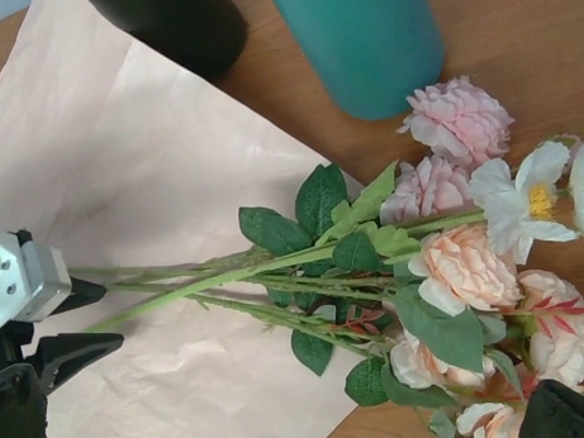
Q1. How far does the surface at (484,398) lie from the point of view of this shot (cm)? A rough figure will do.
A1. 28

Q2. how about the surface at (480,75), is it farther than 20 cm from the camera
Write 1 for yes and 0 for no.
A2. 1

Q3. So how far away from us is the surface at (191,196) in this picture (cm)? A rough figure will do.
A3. 45

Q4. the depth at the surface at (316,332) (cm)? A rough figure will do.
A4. 36

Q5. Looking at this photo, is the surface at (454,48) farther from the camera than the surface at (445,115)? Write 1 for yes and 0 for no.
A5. 1

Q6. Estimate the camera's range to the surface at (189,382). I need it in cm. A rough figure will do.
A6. 41

